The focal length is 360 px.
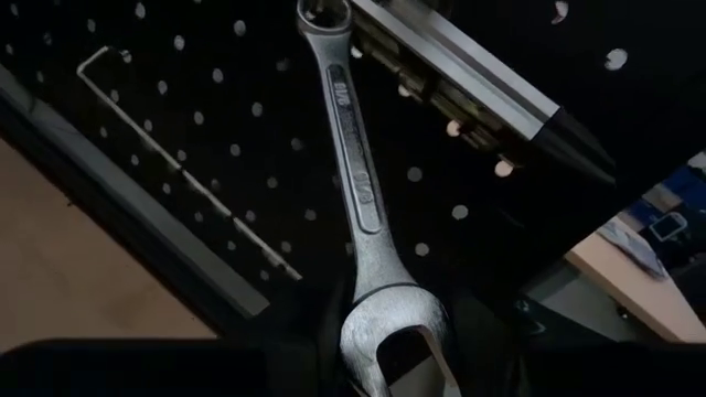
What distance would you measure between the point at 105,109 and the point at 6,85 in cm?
9.9

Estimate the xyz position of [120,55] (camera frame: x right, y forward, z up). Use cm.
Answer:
(-15.4, 23.1, 9.5)

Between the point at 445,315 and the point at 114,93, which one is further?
the point at 114,93

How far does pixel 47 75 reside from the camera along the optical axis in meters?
0.258

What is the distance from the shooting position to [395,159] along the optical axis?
0.199 metres

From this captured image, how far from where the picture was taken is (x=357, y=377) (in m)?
0.084

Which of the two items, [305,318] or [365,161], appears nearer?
[305,318]

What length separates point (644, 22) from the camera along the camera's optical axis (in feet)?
0.486

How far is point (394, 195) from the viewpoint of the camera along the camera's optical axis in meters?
0.206

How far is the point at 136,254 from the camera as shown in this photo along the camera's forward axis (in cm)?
26.9

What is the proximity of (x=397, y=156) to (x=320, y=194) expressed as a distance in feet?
0.180

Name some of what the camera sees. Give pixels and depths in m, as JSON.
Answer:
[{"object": "long silver wrench", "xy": [362, 189], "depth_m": 0.102}]

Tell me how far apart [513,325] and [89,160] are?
12.72 inches

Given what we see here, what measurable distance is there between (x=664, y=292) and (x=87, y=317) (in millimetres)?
1569

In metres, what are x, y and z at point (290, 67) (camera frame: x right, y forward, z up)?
(-0.037, 0.201, 0.075)

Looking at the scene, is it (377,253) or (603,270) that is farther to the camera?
(603,270)

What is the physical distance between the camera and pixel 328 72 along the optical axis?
118 millimetres

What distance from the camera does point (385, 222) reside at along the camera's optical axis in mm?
99
